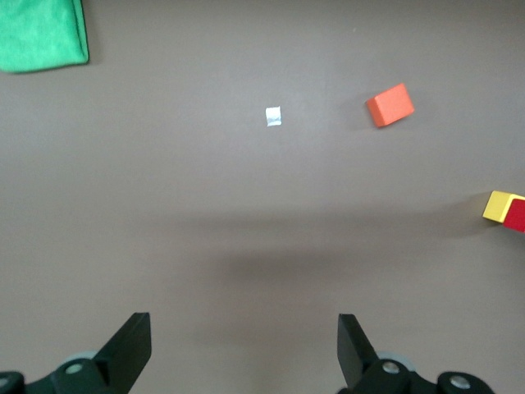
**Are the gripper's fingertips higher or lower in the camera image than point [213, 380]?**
higher

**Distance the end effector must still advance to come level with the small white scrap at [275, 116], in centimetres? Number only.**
40.5

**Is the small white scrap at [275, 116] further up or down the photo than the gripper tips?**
up

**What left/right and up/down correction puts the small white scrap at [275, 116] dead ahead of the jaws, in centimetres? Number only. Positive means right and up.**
(2.7, 17.3)

